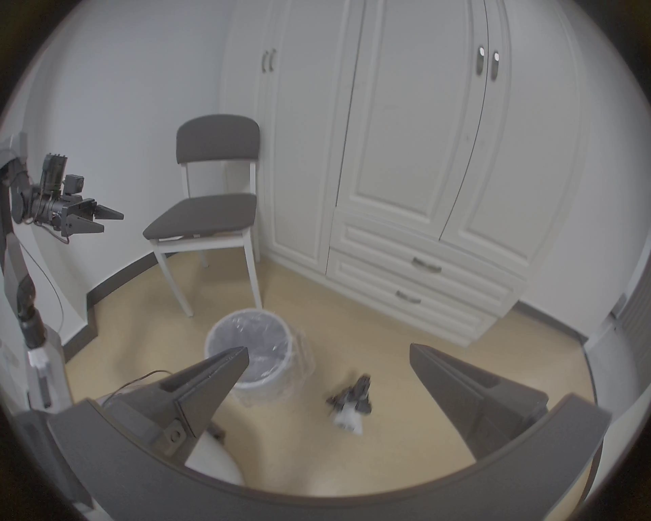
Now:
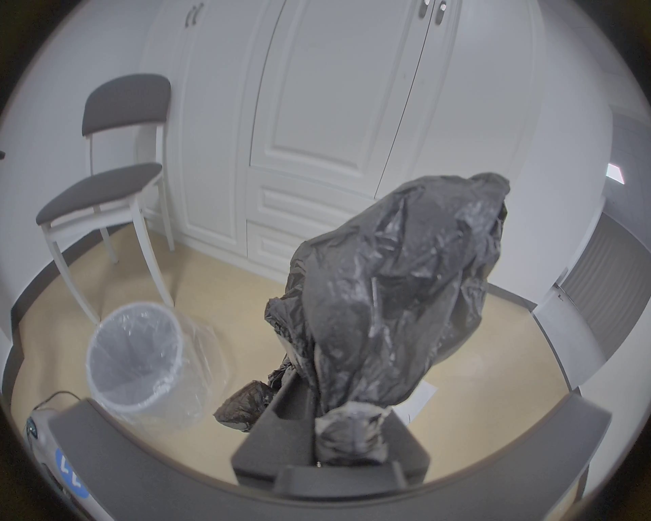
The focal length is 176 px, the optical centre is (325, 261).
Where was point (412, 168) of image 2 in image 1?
[471, 216]
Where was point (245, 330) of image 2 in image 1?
[322, 335]
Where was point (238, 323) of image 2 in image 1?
[316, 329]
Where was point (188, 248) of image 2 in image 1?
[273, 261]
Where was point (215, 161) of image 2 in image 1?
[306, 197]
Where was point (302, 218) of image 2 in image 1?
[377, 251]
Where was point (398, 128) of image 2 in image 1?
[461, 182]
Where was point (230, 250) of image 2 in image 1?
[311, 267]
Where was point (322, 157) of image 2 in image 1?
[398, 204]
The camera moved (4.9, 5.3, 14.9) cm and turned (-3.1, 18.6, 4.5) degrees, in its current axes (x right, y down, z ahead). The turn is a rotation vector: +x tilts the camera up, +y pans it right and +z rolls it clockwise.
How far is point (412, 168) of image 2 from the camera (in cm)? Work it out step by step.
In image 1: (471, 216)
Lens distortion: too large to triangulate
Depth ≈ 41.0 cm
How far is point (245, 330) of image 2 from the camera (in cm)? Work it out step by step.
In image 1: (322, 335)
Lens distortion: too large to triangulate
Depth ≈ 53.8 cm
